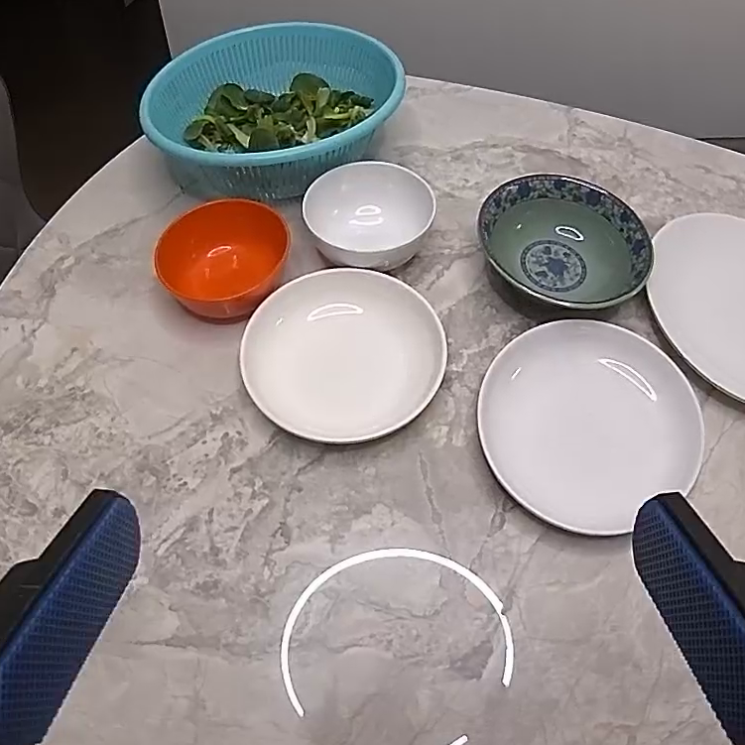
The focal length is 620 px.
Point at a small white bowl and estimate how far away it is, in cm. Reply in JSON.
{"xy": [367, 215], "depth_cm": 59.2}
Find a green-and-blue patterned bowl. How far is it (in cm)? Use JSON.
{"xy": [560, 237], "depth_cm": 55.9}
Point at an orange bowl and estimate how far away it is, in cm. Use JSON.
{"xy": [218, 256], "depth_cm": 56.6}
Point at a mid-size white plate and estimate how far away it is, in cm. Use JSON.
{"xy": [588, 422], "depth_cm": 47.3}
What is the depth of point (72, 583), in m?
0.08
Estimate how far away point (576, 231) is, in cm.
55.7
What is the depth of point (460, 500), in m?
0.44
